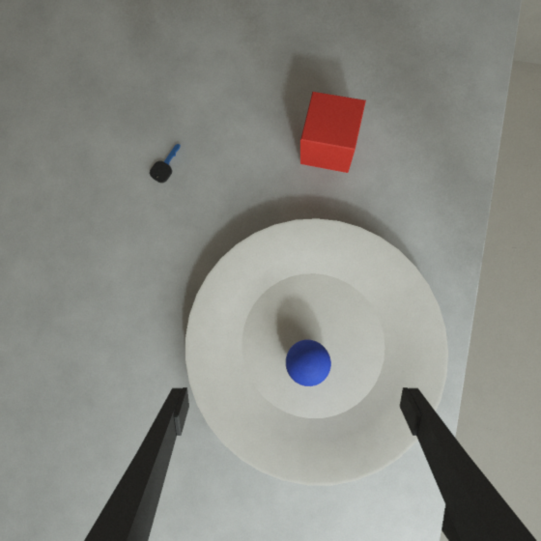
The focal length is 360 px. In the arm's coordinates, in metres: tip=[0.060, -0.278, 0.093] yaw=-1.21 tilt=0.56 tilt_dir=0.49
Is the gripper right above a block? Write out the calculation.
Block: at (330, 131)
Spot straight below the gripper: (298, 360)
Offset right in the picture ≈ 0.035 m
Offset up in the picture ≈ 0.214 m
Picture right, in the arm's axes = (cos(yaw), sin(yaw)) = (cos(-1.21), sin(-1.21)) = (0.353, -0.936)
Picture up, in the arm's axes = (-sin(yaw), cos(yaw)) = (0.936, 0.353)
Move = offset right · picture right + offset up · picture up = 0.035 · (0.353, -0.936) + 0.214 · (0.936, 0.353) = (0.213, 0.043) m
Target = tip + move = (0.060, -0.278) + (0.213, 0.043) = (0.273, -0.235) m
Distance to move = √(0.213² + 0.043²) = 0.217 m
Lined up (within 0.02 m)? 0.217 ≥ 0.02, so no
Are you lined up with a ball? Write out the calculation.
Ball: at (308, 362)
Spot straight below the gripper: (298, 360)
Offset right in the picture ≈ 0.009 m
Offset up in the picture ≈ -0.001 m
Picture right, in the arm's axes = (cos(yaw), sin(yaw)) = (cos(-1.21), sin(-1.21)) = (0.353, -0.936)
Picture up, in the arm's axes = (-sin(yaw), cos(yaw)) = (0.936, 0.353)
Move = offset right · picture right + offset up · picture up = 0.009 · (0.353, -0.936) + (-0.001) · (0.936, 0.353) = (0.002, -0.009) m
Target = tip + move = (0.060, -0.278) + (0.002, -0.009) = (0.062, -0.287) m
Distance to move = √(0.002² + (-0.009)²) = 0.009 m
Lined up (within 0.02 m)? 0.009 < 0.02, so yes
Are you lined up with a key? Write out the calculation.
Key: at (163, 167)
Spot straight below the gripper: (298, 360)
Offset right in the picture ≈ -0.149 m
Offset up in the picture ≈ 0.209 m
Picture right, in the arm's axes = (cos(yaw), sin(yaw)) = (cos(-1.21), sin(-1.21)) = (0.353, -0.936)
Picture up, in the arm's axes = (-sin(yaw), cos(yaw)) = (0.936, 0.353)
Move = offset right · picture right + offset up · picture up = -0.149 · (0.353, -0.936) + 0.209 · (0.936, 0.353) = (0.143, 0.213) m
Target = tip + move = (0.060, -0.278) + (0.143, 0.213) = (0.203, -0.065) m
Distance to move = √(0.143² + 0.213²) = 0.257 m
Lined up (within 0.02 m)? 0.257 ≥ 0.02, so no
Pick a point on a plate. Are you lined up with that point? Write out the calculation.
Plate: at (329, 307)
Spot straight below the gripper: (298, 360)
Offset right in the picture ≈ 0.033 m
Offset up in the picture ≈ 0.050 m
Picture right, in the arm's axes = (cos(yaw), sin(yaw)) = (cos(-1.21), sin(-1.21)) = (0.353, -0.936)
Picture up, in the arm's axes = (-sin(yaw), cos(yaw)) = (0.936, 0.353)
Move = offset right · picture right + offset up · picture up = 0.033 · (0.353, -0.936) + 0.050 · (0.936, 0.353) = (0.058, -0.013) m
Target = tip + move = (0.060, -0.278) + (0.058, -0.013) = (0.118, -0.291) m
Distance to move = √(0.058² + (-0.013)²) = 0.059 m
Lined up (within 0.02 m)? 0.059 ≥ 0.02, so no
